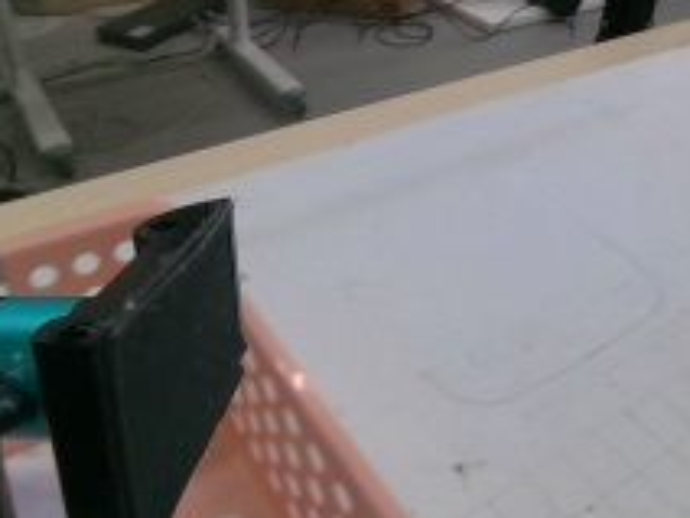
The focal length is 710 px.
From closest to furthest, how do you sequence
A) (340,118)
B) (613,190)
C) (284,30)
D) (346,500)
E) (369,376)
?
(346,500) → (369,376) → (613,190) → (340,118) → (284,30)

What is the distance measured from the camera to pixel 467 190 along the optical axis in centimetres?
44.1

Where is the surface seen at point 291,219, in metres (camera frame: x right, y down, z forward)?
(-0.030, -0.023, 0.419)

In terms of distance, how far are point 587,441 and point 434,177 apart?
0.688ft

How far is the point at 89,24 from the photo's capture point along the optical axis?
234.1 cm

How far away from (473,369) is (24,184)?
1512mm

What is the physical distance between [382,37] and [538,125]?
187.2 cm

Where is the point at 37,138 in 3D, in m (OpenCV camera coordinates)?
(-0.684, -0.274, 1.651)

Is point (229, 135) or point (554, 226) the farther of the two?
point (229, 135)

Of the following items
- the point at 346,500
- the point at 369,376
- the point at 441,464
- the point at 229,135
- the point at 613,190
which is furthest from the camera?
the point at 229,135

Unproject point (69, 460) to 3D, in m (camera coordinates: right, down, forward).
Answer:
(-0.025, 0.019, 0.070)

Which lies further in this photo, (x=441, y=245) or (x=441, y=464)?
(x=441, y=245)

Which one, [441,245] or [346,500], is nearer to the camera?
[346,500]

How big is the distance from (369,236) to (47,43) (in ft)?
6.999

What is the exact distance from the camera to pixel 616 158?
46.9 cm

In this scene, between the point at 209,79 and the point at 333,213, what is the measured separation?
1.719 metres

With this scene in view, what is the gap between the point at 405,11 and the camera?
2.414 metres

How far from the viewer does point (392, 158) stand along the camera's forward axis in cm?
47.2

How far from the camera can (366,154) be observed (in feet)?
1.558

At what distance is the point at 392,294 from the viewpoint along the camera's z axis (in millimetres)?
368

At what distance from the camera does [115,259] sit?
28.5 centimetres

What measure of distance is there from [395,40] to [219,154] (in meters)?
1.878

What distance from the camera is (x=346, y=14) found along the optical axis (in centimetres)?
242.7
